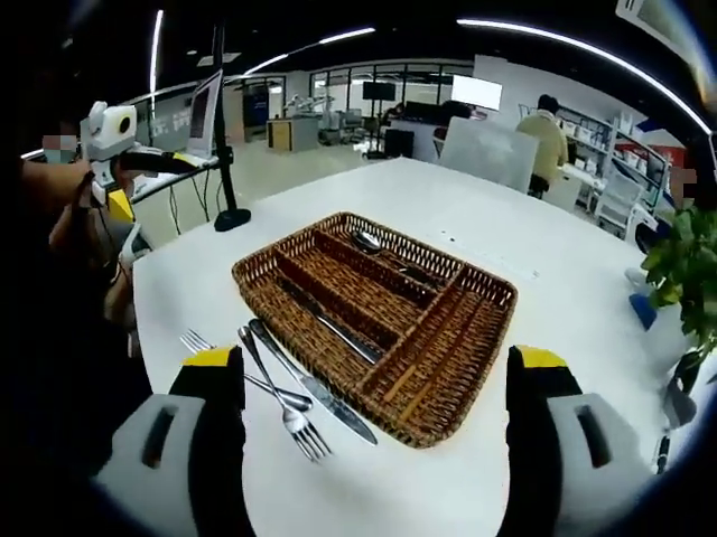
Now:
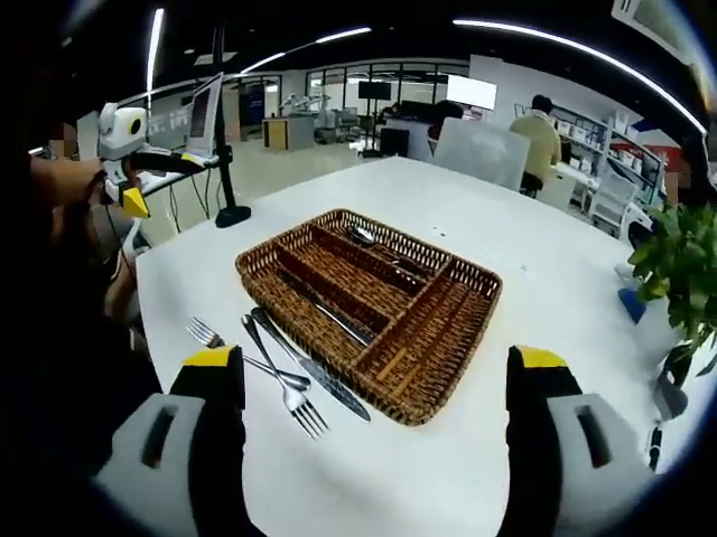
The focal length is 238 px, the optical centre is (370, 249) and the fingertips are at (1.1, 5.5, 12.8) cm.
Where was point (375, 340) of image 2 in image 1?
[383, 359]
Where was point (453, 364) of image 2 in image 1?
[464, 381]
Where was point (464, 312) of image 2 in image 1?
[476, 324]
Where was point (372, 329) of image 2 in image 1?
[379, 344]
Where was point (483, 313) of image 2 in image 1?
[497, 325]
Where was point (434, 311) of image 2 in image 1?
[444, 323]
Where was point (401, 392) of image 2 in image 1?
[410, 412]
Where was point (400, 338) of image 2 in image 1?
[409, 354]
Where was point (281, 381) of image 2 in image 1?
[281, 401]
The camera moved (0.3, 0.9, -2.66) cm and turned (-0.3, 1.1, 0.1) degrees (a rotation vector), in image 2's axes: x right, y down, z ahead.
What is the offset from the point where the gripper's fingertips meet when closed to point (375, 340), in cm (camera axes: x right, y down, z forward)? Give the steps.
Match in image 1: (383, 359)
Lens distortion: too large to triangulate
Depth by eye ≈ 24.0 cm
Right of the camera ≈ 0.5 cm
Down from the camera ≈ 9.7 cm
From the fingertips = (right, down, depth) − fingertips = (0.5, 9.7, 24.0) − (1.1, 5.5, 12.8) = (-0.6, 4.2, 11.2) cm
Is that point where the fingertips would close? no
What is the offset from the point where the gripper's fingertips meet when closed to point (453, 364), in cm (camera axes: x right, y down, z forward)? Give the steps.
Match in image 1: (464, 381)
Lens distortion: too large to triangulate
Depth by eye ≈ 25.9 cm
Right of the camera ≈ 10.3 cm
Down from the camera ≈ 14.3 cm
From the fingertips = (right, down, depth) − fingertips = (10.3, 14.3, 25.9) − (1.1, 5.5, 12.8) = (9.2, 8.8, 13.1) cm
Is that point where the fingertips would close? no
